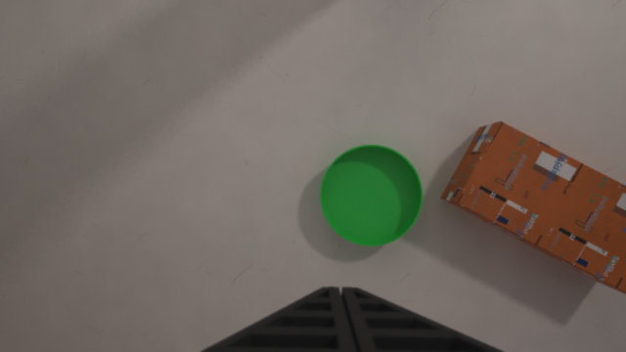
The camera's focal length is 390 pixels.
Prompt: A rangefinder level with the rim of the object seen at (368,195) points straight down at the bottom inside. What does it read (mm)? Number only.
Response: 19

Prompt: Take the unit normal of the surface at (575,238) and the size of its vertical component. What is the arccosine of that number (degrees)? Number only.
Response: 0

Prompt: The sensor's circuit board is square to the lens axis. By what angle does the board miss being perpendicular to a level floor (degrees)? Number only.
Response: 86

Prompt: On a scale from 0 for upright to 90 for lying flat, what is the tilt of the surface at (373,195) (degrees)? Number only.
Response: 90

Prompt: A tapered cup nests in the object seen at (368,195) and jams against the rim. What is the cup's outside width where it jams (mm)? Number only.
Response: 85

